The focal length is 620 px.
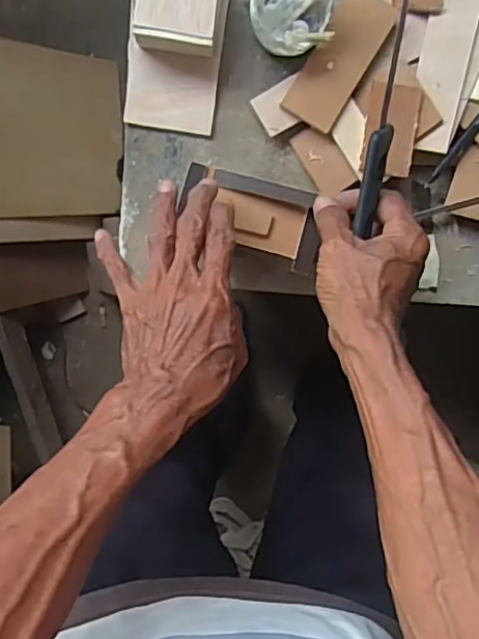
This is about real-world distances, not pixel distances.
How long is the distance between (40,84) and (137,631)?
0.804 meters

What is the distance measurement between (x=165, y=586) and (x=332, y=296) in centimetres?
23.9

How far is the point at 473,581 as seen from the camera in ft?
0.999

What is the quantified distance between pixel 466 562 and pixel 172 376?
194 mm

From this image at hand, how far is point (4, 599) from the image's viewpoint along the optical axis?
29.1 cm

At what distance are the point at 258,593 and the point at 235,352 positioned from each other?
7.08 inches

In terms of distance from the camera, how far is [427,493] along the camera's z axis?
1.110 feet

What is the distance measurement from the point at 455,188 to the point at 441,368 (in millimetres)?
728

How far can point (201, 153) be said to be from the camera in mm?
525

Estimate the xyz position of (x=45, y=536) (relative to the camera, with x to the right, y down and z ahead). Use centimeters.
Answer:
(-9.9, 11.0, 31.5)

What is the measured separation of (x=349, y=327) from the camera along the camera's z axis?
40.1 cm

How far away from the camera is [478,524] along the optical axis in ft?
1.057

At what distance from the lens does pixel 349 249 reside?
41.4cm

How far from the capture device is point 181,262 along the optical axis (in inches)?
16.23

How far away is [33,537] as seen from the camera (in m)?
0.312

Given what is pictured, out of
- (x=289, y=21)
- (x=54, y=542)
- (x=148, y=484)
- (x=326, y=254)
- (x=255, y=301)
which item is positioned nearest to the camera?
(x=54, y=542)

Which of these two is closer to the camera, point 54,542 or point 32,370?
point 54,542

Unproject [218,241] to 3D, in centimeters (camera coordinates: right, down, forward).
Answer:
(-1.4, -5.3, 41.6)

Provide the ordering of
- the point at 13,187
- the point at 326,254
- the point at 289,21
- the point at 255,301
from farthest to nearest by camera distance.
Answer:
the point at 255,301
the point at 13,187
the point at 289,21
the point at 326,254

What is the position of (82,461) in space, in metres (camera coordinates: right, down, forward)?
(-0.088, 0.079, 0.349)

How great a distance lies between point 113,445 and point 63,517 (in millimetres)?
49

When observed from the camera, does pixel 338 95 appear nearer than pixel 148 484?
Yes

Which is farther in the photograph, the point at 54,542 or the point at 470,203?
the point at 470,203
